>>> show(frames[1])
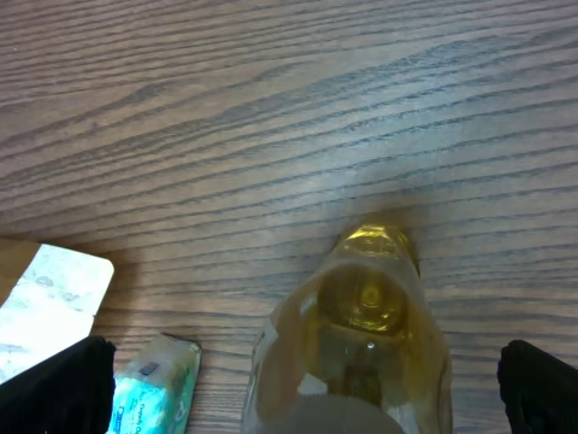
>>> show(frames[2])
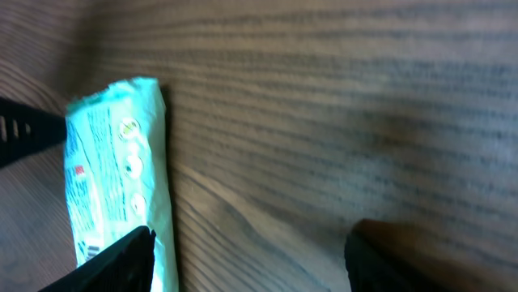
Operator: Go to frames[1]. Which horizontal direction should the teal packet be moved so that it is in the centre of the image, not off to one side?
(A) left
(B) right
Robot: B
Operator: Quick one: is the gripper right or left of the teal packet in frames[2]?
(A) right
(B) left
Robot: A
